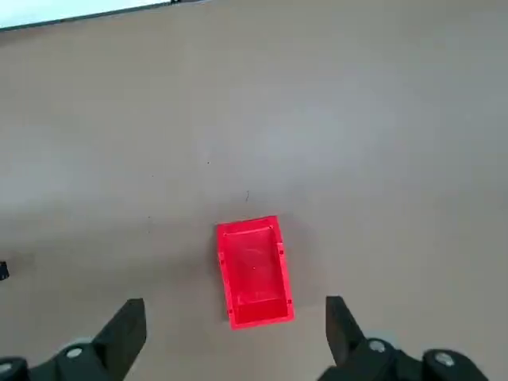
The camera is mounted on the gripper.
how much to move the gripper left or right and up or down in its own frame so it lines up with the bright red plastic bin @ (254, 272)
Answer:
Right by 0.006 metres, then down by 0.150 metres
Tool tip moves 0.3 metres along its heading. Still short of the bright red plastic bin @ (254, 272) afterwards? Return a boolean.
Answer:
True
